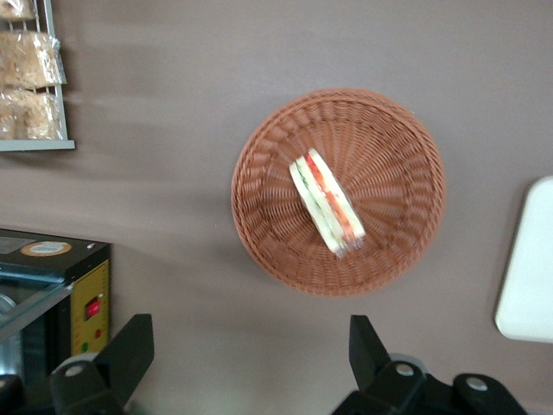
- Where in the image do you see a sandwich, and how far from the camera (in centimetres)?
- [327, 204], 43 centimeters
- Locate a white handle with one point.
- Not in view
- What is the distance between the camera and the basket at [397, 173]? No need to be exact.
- 49 centimeters
